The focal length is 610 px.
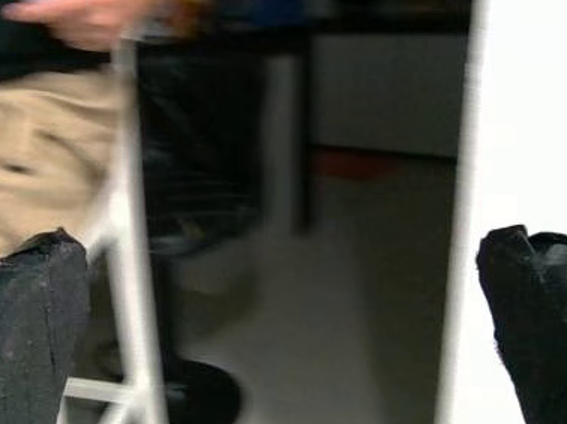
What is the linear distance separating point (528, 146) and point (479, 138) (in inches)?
1.68

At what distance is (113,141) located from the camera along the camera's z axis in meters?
0.741

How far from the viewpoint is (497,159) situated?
584 millimetres

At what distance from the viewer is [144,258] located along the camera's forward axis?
95.2cm

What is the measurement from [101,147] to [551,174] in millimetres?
478

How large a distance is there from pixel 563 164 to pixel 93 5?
19.14 inches

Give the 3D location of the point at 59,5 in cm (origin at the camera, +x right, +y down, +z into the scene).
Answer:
(-23.1, -21.4, 60.6)

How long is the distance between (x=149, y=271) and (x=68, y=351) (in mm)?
1012

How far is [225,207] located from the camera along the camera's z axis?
104.6 cm

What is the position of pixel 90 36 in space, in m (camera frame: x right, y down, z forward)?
(-0.214, -0.195, 0.656)

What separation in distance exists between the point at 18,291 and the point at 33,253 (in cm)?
1.3

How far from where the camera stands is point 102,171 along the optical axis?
0.708 metres

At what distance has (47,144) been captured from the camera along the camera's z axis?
0.618m

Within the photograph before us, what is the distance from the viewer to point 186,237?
3.267 feet

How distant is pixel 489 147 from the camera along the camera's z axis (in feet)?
1.915

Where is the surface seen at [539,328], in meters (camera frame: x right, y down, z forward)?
(0.035, 0.016, 0.089)

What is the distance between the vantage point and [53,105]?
65.8 cm
